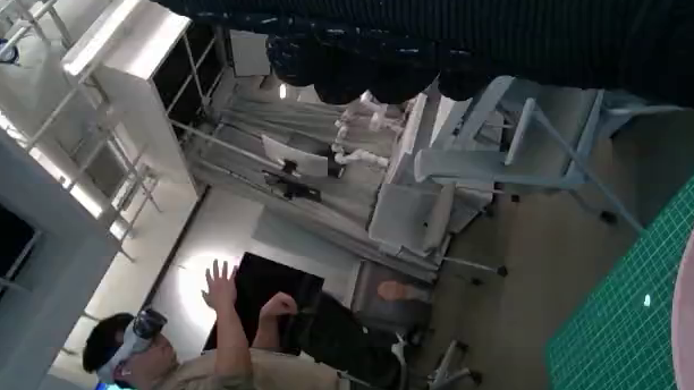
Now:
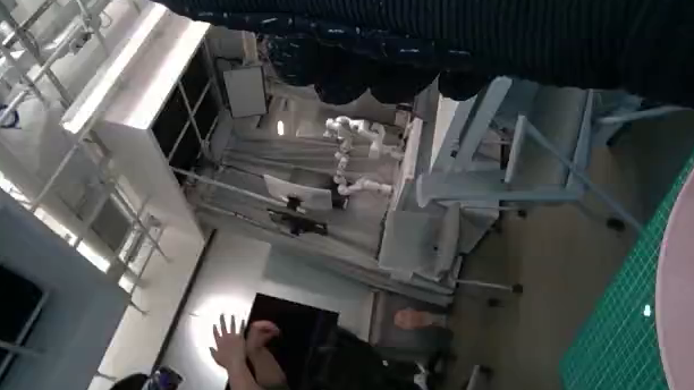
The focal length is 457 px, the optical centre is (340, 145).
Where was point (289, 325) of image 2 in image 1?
[274, 287]
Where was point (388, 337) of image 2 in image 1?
[370, 306]
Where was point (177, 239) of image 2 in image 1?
[171, 192]
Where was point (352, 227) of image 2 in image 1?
[345, 196]
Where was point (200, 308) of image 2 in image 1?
[188, 262]
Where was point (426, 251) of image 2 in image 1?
[417, 226]
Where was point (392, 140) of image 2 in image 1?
[394, 113]
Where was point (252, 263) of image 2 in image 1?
[243, 222]
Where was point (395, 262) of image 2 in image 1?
[384, 234]
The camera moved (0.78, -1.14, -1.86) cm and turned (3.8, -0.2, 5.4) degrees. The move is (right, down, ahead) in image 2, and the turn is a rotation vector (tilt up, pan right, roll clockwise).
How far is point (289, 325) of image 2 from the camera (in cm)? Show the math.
In image 1: (274, 287)
Lens distortion: small
Without the rotation = (274, 287) rotated by (-3.8, 0.2, -5.4) degrees = (289, 327)
Disparity in y = 327 − 325 = 2 px, too small to triangulate
Depth ≈ 395.0 cm
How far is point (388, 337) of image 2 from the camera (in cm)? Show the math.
In image 1: (370, 306)
Lens distortion: small
Without the rotation = (370, 306) rotated by (-3.8, 0.2, -5.4) degrees = (389, 337)
Disparity in x = 389 − 388 = 1 px, too small to triangulate
Depth ≈ 410.2 cm
